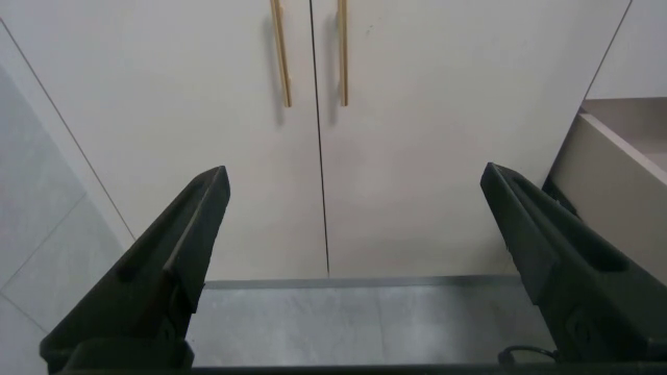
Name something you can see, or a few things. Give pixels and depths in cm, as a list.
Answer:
- cabinet doors (417, 125): 55.3 cm

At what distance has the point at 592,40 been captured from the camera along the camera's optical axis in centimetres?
46.4

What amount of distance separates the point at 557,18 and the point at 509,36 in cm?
6.1

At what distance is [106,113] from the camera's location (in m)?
0.525

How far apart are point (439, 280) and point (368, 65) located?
62.8 centimetres

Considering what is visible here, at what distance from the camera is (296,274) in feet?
2.684

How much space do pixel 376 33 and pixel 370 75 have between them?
0.192ft

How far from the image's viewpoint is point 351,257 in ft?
2.559

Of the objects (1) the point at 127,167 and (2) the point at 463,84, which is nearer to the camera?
(2) the point at 463,84

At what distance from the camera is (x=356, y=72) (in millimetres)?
493

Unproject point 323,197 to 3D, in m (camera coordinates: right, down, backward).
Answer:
(-0.017, 0.014, -0.653)

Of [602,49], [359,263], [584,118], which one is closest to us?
[602,49]

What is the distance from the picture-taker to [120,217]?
0.672 m

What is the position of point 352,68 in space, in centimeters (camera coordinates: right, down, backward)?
(2.9, -17.5, -48.9)

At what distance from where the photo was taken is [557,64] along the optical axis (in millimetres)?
487

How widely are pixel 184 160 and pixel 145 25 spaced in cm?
22.0

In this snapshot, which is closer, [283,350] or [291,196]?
[291,196]

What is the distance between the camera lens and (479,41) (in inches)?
18.29
